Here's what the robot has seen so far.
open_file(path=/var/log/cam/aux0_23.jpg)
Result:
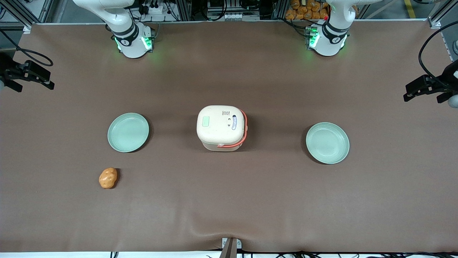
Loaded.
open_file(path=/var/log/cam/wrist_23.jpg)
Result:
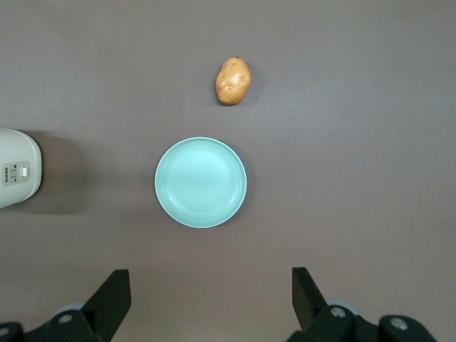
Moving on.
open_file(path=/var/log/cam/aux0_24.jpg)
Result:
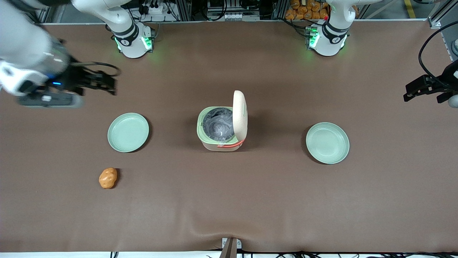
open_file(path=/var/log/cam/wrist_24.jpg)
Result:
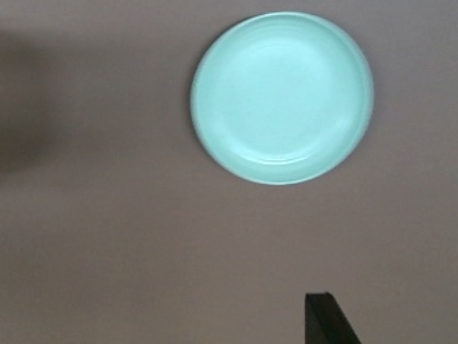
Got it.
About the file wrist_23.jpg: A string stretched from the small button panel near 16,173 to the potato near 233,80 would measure 45.7 cm.
